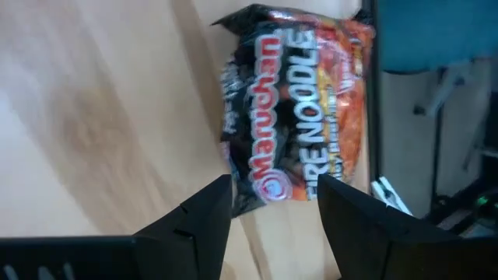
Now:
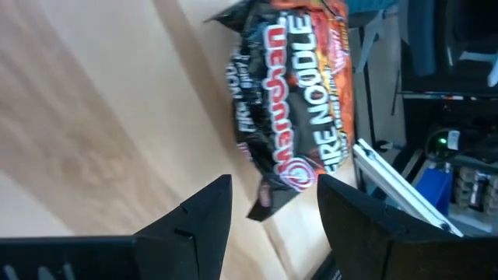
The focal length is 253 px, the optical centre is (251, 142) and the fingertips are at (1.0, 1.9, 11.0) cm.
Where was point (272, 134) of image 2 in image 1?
[251, 139]
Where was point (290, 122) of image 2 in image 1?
[274, 132]
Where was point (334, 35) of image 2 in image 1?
[343, 56]
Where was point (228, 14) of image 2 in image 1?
[231, 19]
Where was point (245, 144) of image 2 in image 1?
[228, 144]
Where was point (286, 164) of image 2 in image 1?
[263, 173]
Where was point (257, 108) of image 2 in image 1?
[243, 112]
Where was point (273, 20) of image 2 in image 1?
[269, 30]
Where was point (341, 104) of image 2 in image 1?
[341, 128]
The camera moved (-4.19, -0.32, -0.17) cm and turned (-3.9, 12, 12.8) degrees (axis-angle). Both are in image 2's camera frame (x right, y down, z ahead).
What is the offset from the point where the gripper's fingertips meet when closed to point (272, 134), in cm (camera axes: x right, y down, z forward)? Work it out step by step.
In image 1: (251, 139)
Lens distortion: small
Corrected for the turn = (251, 139) rotated by (3.9, -12, -12.8) degrees = (195, 128)
Disparity in x = 195 - 272 = -77 px
Pixels from centre = 195 - 251 = -56 px
Depth = (focal length * move right - pixels from centre * move ahead) / disparity = (253 * (-4.19) - (-56) * (-0.17)) / (-77) = (-1060.07 - 9.52) / (-77) = -1069.59 / (-77) = 13.9 cm
Right of the camera = (x - centre x) * depth / focal length = (272 - 251) * 13.9 / 253 = 1.2 cm
Down from the camera = (y - centre y) * depth / focal length = (134 - 142) * 13.9 / 253 = -0.4 cm
Offset = (right, down, depth) - fingertips = (1.2, -0.4, 13.9) - (1.0, 1.9, 11.0) = (0.2, -2.3, 2.9) cm
Is that point where the fingertips would close? no
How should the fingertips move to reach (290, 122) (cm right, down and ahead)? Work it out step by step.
In image 1: (274, 132)
Lens distortion: small
Corrected for the turn = (274, 132) rotated by (3.9, -12, -12.8) degrees = (216, 116)
Disparity in x = 216 - 290 = -74 px
Pixels from centre = 216 - 251 = -35 px
Depth = (focal length * move right - pixels from centre * move ahead) / disparity = (253 * (-4.19) - (-35) * (-0.17)) / (-74) = (-1060.07 - 5.95) / (-74) = -1066.02 / (-74) = 14.4 cm
Right of the camera = (x - centre x) * depth / focal length = (290 - 251) * 14.4 / 253 = 2.2 cm
Down from the camera = (y - centre y) * depth / focal length = (122 - 142) * 14.4 / 253 = -1.1 cm
Offset = (right, down, depth) - fingertips = (2.2, -1.1, 14.4) - (1.0, 1.9, 11.0) = (1.2, -3.0, 3.4) cm
Is that point where the fingertips would close? no
